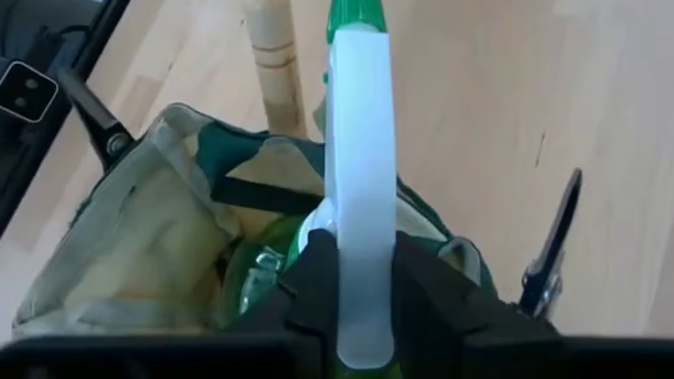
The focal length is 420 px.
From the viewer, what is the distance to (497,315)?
0.065 metres

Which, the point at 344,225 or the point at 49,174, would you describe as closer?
the point at 344,225

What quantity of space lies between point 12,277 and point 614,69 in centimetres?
47.3

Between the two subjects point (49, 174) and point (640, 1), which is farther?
point (49, 174)

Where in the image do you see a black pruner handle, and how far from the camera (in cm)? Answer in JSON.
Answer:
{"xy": [558, 240], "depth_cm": 23.7}

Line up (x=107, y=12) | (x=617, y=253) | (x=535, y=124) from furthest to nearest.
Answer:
(x=107, y=12) → (x=535, y=124) → (x=617, y=253)

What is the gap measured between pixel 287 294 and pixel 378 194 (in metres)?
0.033

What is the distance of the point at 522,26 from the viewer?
275 mm

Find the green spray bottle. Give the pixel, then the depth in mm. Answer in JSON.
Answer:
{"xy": [360, 106], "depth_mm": 96}

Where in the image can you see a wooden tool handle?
[271, 42]

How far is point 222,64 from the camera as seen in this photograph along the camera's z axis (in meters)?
0.337

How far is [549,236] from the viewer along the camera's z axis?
23.9cm

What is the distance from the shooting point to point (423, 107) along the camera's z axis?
11.00 inches

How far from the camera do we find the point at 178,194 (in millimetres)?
176

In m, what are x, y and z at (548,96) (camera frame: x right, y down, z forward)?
(0.131, -0.058, 0.259)

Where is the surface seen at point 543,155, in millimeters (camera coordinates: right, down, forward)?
(124, -21, 251)

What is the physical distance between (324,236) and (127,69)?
0.347 meters

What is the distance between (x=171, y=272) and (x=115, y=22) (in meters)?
0.327

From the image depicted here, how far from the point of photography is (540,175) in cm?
24.9

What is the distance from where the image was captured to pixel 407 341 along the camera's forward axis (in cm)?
8.5
